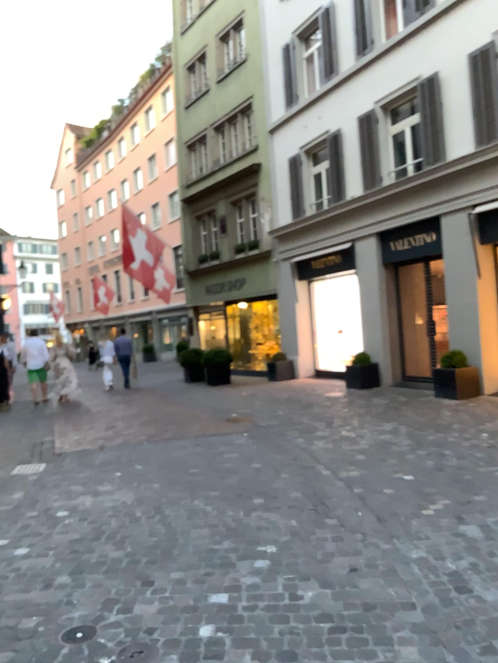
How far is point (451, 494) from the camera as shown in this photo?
420 cm

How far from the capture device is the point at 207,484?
486cm

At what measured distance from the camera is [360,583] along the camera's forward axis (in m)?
2.90

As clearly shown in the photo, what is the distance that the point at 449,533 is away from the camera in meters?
3.47

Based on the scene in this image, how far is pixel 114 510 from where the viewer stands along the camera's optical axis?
14.0 ft

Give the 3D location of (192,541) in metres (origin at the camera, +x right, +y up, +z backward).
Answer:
(-0.36, -1.39, -3.57)

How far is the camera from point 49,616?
273cm

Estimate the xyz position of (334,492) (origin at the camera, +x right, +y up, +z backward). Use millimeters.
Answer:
(691, -1340, -4461)

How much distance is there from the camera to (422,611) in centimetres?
259

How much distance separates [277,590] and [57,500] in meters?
2.44

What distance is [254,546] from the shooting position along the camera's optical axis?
3432mm

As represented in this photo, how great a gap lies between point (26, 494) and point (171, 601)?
8.15 feet

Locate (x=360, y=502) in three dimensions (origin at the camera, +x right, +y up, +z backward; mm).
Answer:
(839, -1329, -4168)

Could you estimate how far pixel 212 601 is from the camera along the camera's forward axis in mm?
2779
